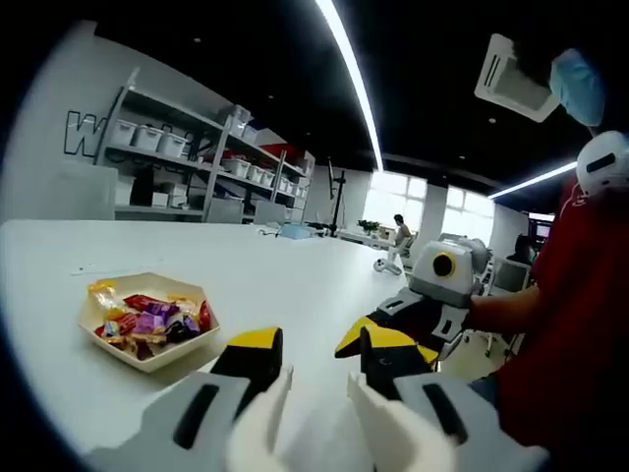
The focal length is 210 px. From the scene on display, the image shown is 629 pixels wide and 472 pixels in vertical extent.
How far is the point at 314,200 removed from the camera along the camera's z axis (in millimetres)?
5811

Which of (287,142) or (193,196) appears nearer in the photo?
(193,196)

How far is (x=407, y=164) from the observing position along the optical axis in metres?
4.96

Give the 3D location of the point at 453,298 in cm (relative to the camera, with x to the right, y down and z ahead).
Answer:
(14.5, 6.6, 18.1)

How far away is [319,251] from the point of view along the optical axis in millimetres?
1109

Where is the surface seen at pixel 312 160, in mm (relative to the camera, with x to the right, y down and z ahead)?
(-170, -2006, 5192)

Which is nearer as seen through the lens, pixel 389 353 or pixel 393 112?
pixel 389 353

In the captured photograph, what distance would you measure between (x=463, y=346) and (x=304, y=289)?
6.865 feet

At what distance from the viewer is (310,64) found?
203.7cm

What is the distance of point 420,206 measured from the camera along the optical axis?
17.380 feet

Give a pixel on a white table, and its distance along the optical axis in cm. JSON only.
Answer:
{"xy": [295, 285], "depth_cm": 51.0}

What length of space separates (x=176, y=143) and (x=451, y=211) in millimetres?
6277

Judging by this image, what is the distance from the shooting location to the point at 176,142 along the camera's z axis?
165.7 cm

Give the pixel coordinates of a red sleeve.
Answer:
(560, 324)

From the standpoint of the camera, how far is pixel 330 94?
275.5 cm

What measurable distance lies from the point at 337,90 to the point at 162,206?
2.93 metres

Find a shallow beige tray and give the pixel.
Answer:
(145, 357)

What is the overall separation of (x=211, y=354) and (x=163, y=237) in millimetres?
636

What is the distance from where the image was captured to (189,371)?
154 millimetres

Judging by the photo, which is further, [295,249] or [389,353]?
[295,249]
